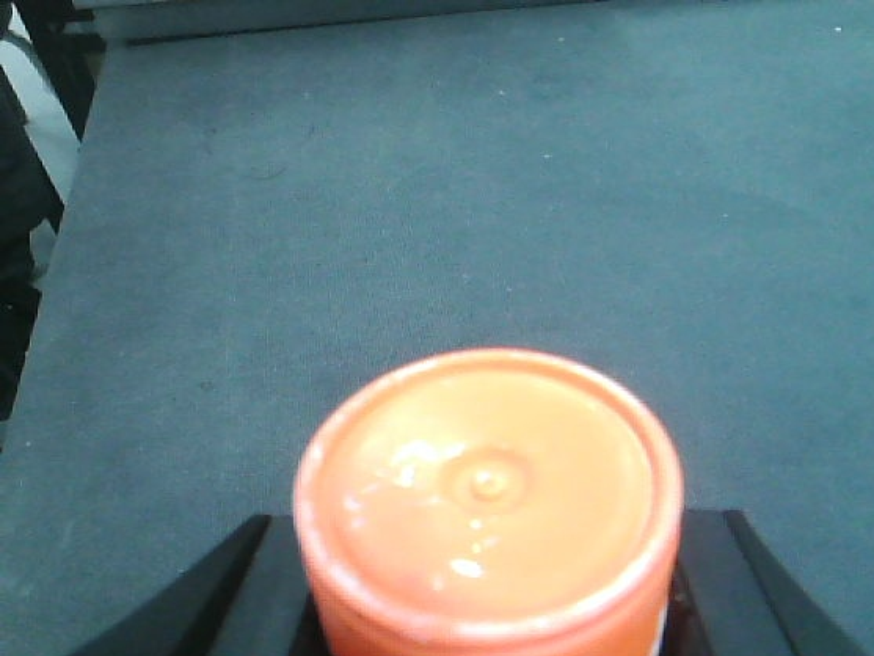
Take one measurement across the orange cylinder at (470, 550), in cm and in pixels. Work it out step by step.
True size ≈ 4.1 cm
Edges: (302, 550), (675, 550)
Size in pixels = 675 − 302 = 373 px
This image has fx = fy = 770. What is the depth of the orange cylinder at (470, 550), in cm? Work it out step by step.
Depth = focal length × true size / size in pixels = 770 × 4.1 / 373 = 8.5 cm
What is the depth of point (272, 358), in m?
0.56
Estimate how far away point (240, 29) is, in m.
0.83
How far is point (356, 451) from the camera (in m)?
0.10
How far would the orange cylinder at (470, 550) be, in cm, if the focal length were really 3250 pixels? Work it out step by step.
Depth = focal length × true size / size in pixels = 3250 × 4.1 / 373 = 35.7 cm
